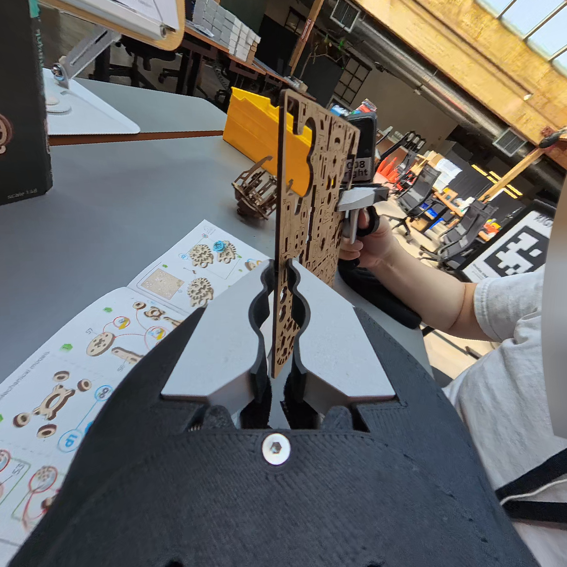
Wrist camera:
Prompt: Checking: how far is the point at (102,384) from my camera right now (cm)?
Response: I'd say 14 cm.

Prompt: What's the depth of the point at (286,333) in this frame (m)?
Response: 0.17 m from the camera.

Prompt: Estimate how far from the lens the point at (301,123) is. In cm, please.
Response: Approximately 12 cm.

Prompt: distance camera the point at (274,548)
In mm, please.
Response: The camera is 38 mm from the point at (274,548).

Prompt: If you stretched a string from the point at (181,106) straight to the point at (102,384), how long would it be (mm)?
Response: approx 667 mm

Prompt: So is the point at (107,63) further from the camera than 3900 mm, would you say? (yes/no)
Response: No.

